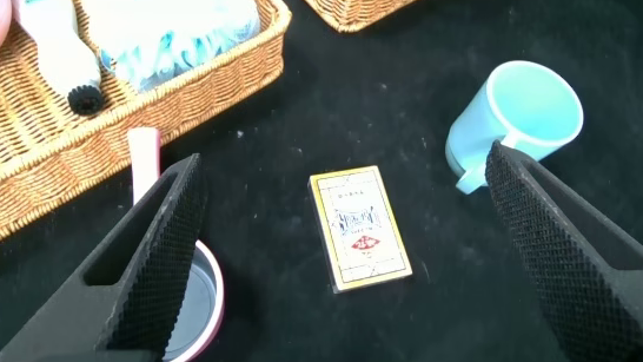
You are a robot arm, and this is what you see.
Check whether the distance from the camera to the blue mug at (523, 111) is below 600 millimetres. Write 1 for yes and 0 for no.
1

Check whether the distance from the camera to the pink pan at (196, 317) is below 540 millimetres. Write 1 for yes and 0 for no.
1

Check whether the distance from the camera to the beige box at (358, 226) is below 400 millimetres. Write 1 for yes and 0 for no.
1

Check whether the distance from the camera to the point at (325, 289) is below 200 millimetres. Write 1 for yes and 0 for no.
0

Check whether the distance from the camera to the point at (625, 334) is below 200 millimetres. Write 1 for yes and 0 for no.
1

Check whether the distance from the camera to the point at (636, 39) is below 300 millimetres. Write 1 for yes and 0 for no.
0

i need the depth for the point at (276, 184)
335 millimetres

